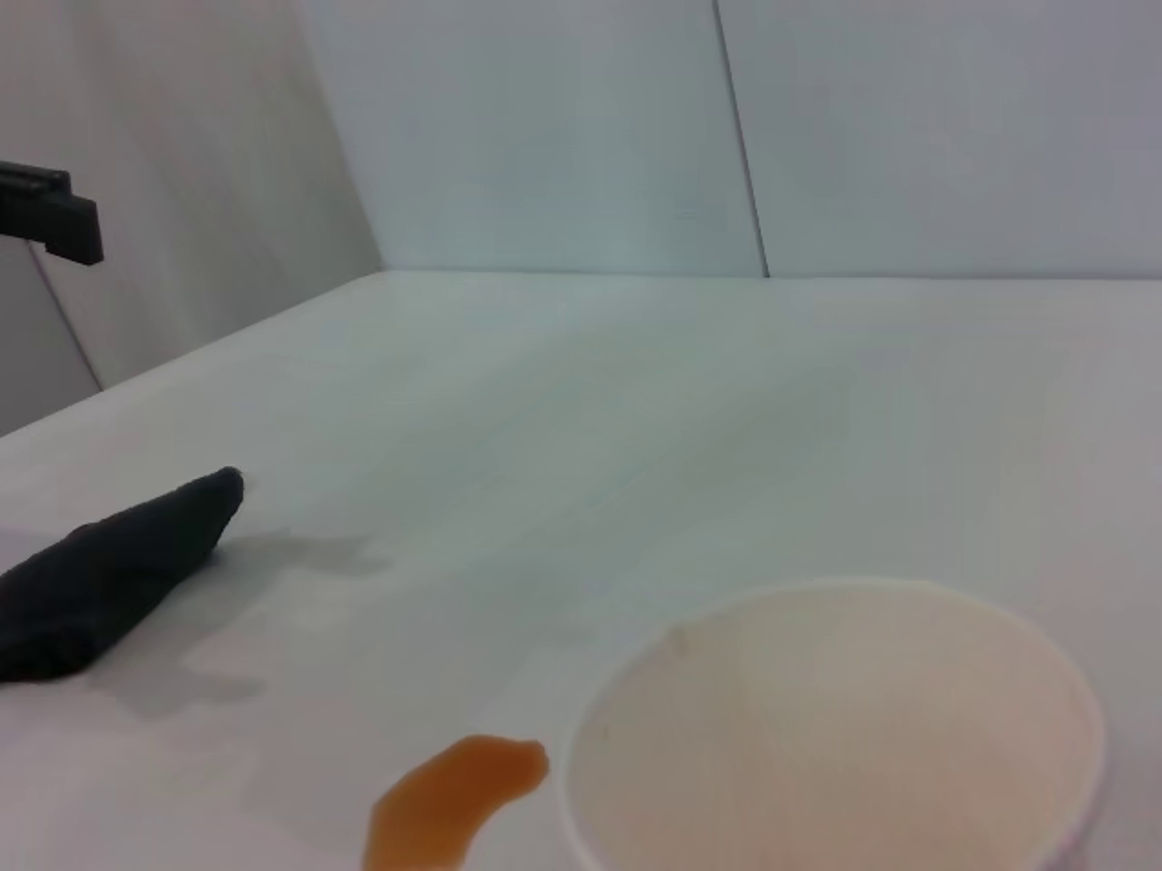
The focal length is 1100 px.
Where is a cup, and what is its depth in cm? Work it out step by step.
Position in the image: (836, 726)
Edge pixels: (580, 724), (1104, 724)
Apparent size = 1104 - 580 = 524 px
True size ≈ 12.3 cm
Depth = focal length · true size / apparent size = 1100 · 12.3 / 524 = 25.8 cm
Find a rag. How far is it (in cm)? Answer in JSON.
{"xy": [109, 572], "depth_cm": 40.7}
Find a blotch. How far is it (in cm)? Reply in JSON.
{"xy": [443, 799], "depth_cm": 27.7}
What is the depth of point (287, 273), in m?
1.304
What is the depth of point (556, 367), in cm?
55.3
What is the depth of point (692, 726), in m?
0.274
